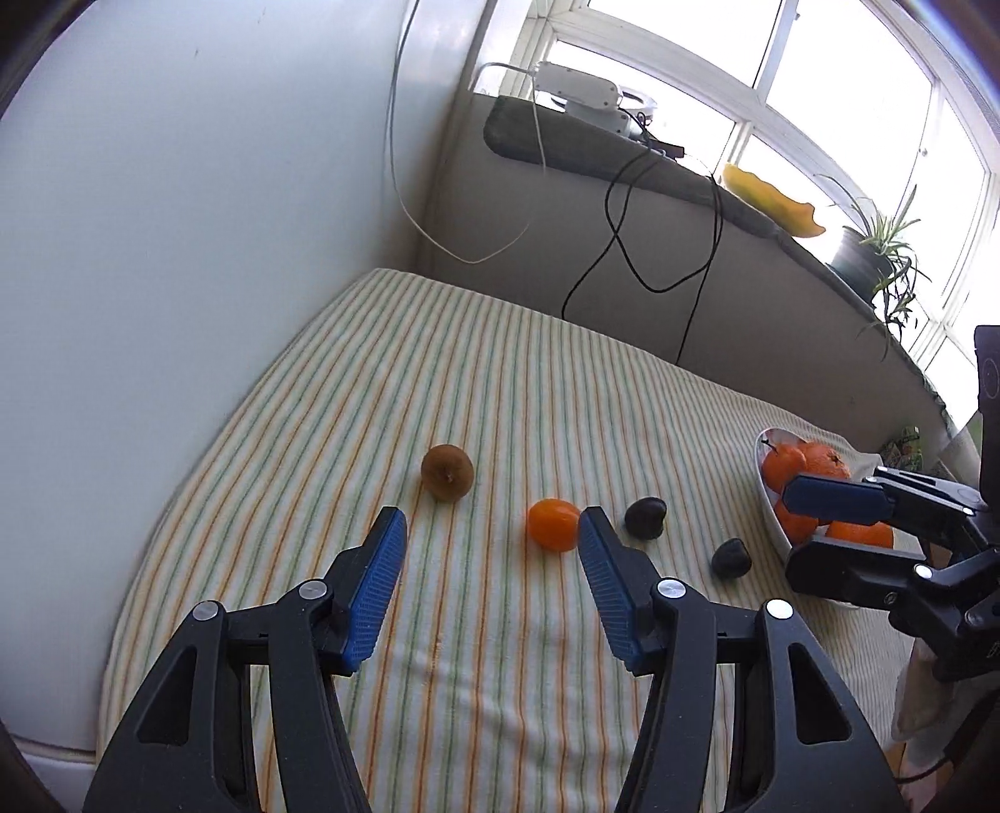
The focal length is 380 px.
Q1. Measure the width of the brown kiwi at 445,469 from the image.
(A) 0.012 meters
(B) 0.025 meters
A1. (B)

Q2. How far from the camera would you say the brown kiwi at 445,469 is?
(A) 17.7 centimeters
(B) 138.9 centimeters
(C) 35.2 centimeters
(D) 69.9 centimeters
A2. (A)

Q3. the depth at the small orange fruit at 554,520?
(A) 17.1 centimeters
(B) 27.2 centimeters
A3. (A)

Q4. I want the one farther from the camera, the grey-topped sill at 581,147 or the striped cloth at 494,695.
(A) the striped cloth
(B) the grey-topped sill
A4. (B)

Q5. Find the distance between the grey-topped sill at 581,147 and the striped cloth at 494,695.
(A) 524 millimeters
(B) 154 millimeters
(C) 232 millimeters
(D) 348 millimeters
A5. (A)

